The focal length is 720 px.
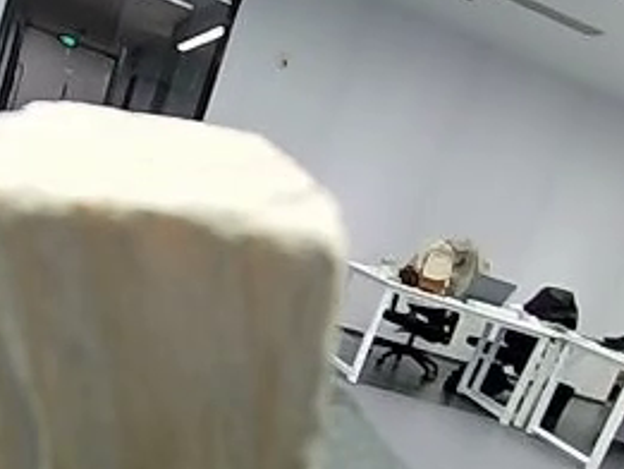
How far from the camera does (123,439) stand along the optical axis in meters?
0.052

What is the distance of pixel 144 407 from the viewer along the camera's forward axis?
0.051 m

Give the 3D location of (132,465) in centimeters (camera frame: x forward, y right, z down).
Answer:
(5.2, -1.4, 1.7)

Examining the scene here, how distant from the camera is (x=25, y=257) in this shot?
0.047 metres

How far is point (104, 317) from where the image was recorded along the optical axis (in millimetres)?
49

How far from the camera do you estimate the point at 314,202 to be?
55mm

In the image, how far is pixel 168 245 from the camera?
0.160ft

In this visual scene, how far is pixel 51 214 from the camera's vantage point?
47mm

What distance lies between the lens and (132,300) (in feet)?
0.162

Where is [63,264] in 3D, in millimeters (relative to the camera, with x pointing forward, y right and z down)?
(48, -17, 2)

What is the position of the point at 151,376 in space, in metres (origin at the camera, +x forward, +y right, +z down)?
(0.051, -0.012, 0.010)

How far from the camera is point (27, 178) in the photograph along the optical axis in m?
0.049
